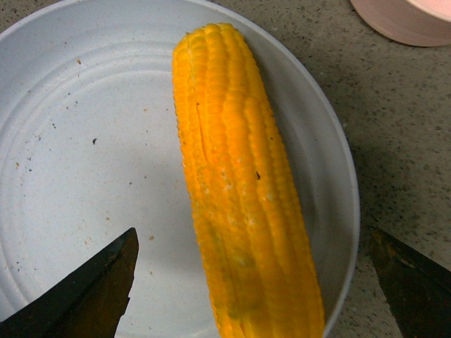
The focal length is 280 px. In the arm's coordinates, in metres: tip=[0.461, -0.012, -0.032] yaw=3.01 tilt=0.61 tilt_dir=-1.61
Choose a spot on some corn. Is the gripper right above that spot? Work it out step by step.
Corn: at (252, 239)
Going straight down, the gripper lands at: (247, 232)
Offset right in the image ≈ 0.002 m
Offset up in the image ≈ -0.003 m
Image right, in the arm's axes = (cos(yaw), sin(yaw)) = (cos(3.01), sin(3.01)) = (-0.991, 0.131)
Image up, in the arm's axes = (-sin(yaw), cos(yaw)) = (-0.131, -0.991)
Move = offset right × image right + offset up × image up = 0.002 × (-0.991, 0.131) + (-0.003) × (-0.131, -0.991) = (-0.002, 0.003) m
New position = tip + move = (0.461, -0.012) + (-0.002, 0.003) = (0.459, -0.009) m
Distance to move = √((-0.002)² + 0.003²) = 0.004 m
Lined up (within 0.02 m)? 0.004 < 0.02, so yes
